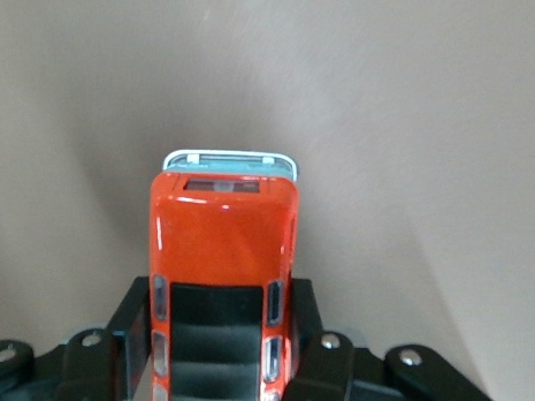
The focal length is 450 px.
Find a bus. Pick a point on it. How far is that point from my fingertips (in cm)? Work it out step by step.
Where the fingertips would meet: pixel (225, 304), depth: about 16.4 cm
Bus: pixel (222, 204), depth: about 13.4 cm
Forward = object depth - fingertip depth = 13.4 - 16.4 = -3.0 cm
Right of the fingertips: about 0.1 cm
Down from the fingertips: about -4.1 cm
Total distance = sqrt(forward^2 + right^2 + down^2) = sqrt((-3.0)^2 + 0.1^2 + (-4.1)^2) = 5.1 cm
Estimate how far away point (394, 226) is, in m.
0.252
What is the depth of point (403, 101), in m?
0.246
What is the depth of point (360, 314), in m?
0.256
